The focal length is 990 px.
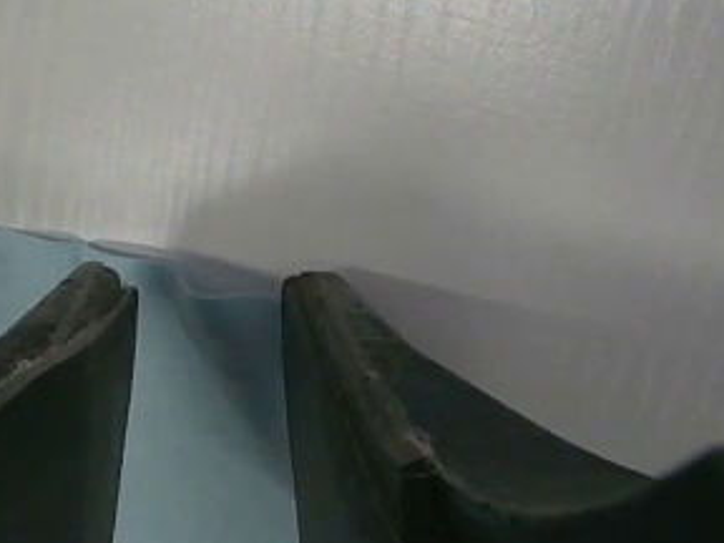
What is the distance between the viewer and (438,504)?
0.220 feet

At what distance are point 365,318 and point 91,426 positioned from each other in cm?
3.5

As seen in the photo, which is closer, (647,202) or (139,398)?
(647,202)

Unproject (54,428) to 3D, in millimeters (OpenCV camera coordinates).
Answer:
(-28, 14, 88)

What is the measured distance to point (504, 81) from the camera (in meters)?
0.140

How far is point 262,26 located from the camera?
14.7cm

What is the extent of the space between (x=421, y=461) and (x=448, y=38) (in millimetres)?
78

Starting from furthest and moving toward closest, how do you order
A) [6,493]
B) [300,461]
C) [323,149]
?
[323,149] → [300,461] → [6,493]

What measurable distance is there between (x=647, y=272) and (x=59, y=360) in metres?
0.081

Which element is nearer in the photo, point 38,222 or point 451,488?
point 451,488

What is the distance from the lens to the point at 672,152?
0.446 feet

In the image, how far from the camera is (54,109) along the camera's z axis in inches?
6.32

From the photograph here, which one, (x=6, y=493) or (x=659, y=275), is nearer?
(x=6, y=493)

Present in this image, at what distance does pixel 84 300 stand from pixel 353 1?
0.191ft

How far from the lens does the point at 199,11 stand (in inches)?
5.87

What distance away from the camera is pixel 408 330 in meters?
0.153

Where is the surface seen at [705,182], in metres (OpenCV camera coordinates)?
(0.044, -0.012, 0.136)

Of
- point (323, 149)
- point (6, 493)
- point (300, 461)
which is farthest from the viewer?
point (323, 149)

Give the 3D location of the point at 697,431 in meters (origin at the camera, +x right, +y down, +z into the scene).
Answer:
(0.045, 0.021, 0.144)

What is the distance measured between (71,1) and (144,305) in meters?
0.052

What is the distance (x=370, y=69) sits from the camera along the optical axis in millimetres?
144

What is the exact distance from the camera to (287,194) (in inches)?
6.01
